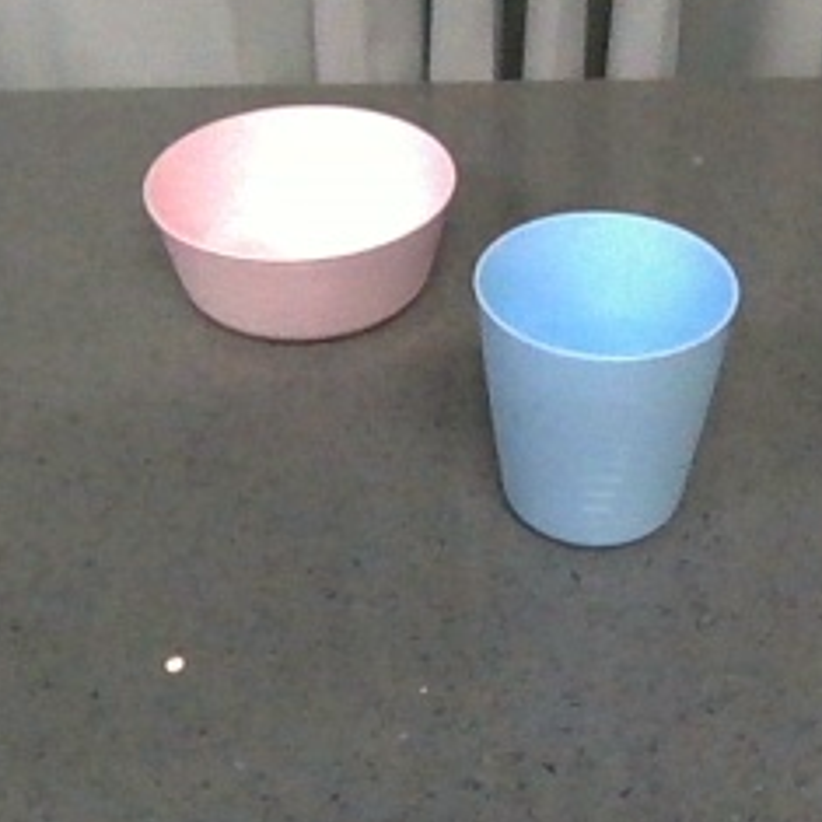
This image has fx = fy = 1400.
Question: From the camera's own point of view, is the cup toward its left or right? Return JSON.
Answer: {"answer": "right"}

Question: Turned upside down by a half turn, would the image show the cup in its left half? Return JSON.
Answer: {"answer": "yes"}

